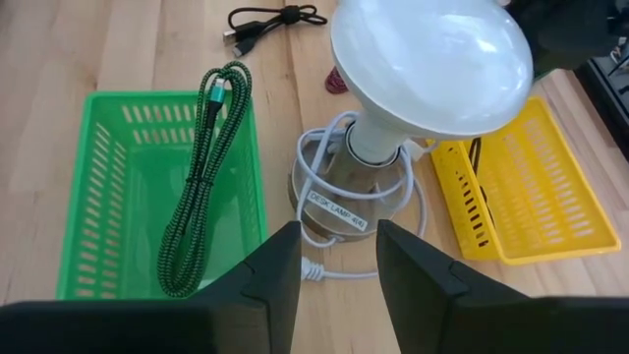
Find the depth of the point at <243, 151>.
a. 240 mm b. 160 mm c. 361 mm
a
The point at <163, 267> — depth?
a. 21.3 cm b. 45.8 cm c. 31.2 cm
a
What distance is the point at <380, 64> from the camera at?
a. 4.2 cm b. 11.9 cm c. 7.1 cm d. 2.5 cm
b
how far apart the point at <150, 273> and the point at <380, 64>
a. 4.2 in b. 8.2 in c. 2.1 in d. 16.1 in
b
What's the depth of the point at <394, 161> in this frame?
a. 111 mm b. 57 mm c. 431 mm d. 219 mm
d
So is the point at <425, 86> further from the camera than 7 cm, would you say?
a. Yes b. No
a
